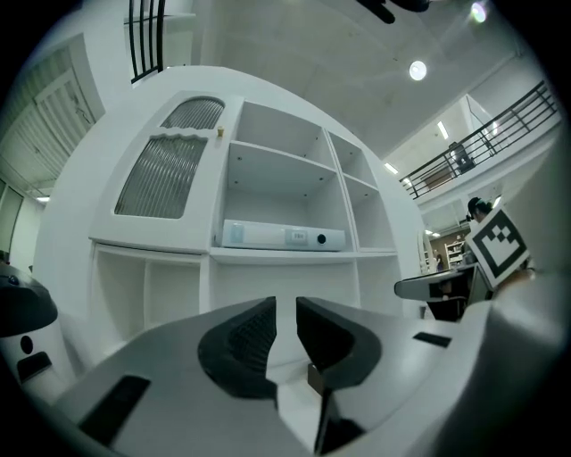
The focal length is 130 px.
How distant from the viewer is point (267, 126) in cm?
57.4

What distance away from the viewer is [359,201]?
0.69 m

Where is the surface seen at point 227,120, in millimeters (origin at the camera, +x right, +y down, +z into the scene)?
(-190, -360, 351)

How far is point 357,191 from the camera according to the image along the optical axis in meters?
0.60

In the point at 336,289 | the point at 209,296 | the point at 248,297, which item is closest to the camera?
the point at 209,296

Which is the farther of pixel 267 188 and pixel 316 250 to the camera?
pixel 267 188

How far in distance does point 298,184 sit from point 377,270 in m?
0.56

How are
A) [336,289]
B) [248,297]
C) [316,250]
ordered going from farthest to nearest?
[336,289] → [248,297] → [316,250]

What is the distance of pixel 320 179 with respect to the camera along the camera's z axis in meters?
0.53

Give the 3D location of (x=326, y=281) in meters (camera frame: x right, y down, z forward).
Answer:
(0.198, 0.247, 0.600)

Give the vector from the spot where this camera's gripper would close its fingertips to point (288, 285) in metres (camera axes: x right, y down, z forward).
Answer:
(0.007, 0.174, 0.417)

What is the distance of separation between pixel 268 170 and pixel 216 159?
212 mm

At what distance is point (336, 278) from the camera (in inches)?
24.60

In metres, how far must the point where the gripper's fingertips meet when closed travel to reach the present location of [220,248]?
0.20

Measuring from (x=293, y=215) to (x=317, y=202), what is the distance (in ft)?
0.41

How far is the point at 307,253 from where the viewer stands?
1.056 ft

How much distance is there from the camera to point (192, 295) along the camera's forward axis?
1.234 feet

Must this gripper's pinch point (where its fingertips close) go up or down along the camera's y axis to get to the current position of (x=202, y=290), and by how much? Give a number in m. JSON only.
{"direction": "down", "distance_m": 0.061}

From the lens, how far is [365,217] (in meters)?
0.66

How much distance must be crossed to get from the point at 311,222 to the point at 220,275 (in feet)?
1.47

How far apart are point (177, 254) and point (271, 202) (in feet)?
1.51

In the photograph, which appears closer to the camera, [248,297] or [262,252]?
[262,252]

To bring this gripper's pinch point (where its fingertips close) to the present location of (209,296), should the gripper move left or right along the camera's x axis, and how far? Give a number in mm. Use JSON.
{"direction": "left", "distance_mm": 153}

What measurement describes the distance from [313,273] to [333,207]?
303 millimetres

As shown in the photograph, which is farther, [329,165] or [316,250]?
[329,165]

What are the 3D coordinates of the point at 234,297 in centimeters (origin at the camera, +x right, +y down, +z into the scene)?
(-18.2, 24.4, 43.6)

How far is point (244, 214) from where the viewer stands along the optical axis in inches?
21.67
